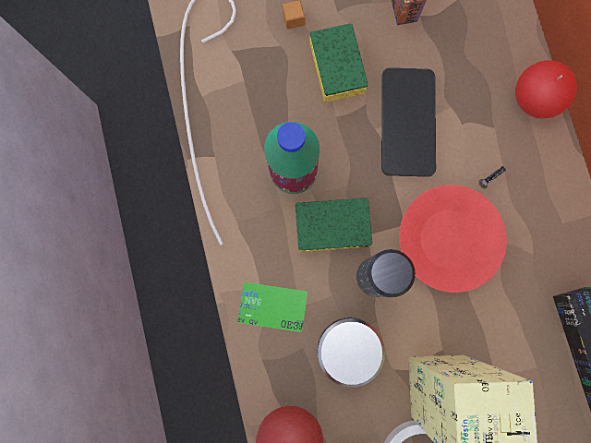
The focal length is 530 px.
Prompt: Looking at this photo, would you say the card at <272, 306> is nearer to the camera than the box at <470, 401>?
Response: No.

Prompt: Looking at this photo, would you say the can at <351, 352> is nearer to the camera than the spot at pixel <513, 409>?
Response: No.

Prompt: Looking at this photo, would you say the spot at pixel <476, 3> is nearer to the camera than the spot at pixel <497, 390>?
Response: No.

Prompt: Looking at this photo, would you say the spot at pixel <315, 234> is nearer to the camera than the spot at pixel <190, 400>?
Response: Yes.

Prompt: Tell me the distance from the camera to the spot at pixel <233, 267>. No need to be exact.
Response: 718 mm, roughly.

Prompt: Based on this photo, what's the distance between the card at <272, 306> and the can at <351, 352>? No need to be exact.
Response: That's roughly 120 mm.

